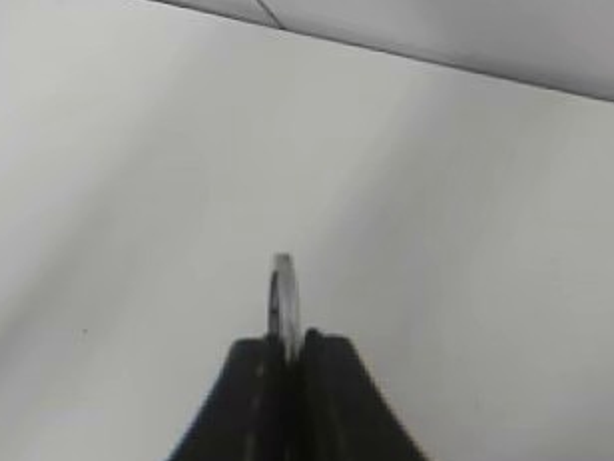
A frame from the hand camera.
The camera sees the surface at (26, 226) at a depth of 0.502 m.
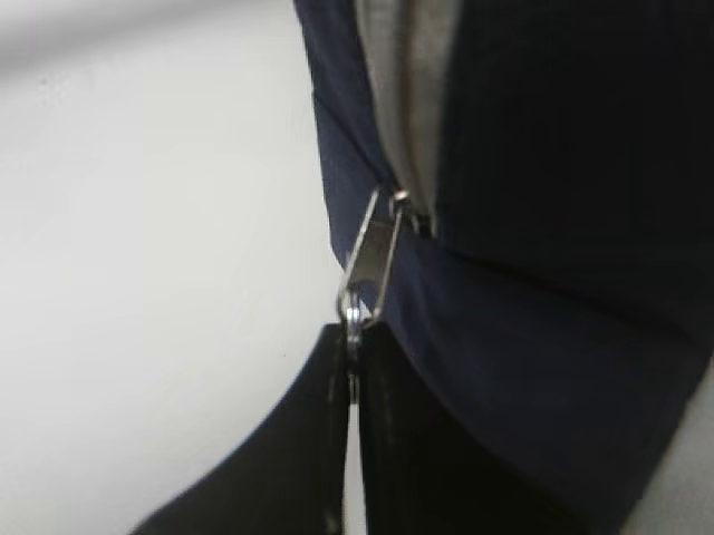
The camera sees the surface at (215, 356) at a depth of 0.206 m.
